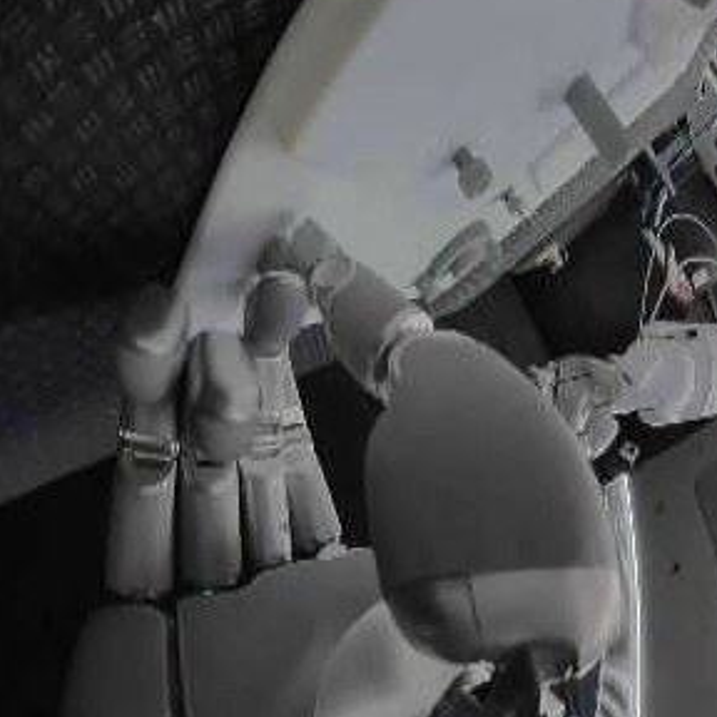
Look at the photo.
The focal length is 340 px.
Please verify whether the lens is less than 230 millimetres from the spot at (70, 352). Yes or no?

Yes

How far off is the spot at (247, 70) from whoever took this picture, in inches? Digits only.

2.7

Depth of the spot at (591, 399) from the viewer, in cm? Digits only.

35.0

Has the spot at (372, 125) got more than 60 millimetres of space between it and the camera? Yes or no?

Yes

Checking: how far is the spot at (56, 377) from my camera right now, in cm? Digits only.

10.1

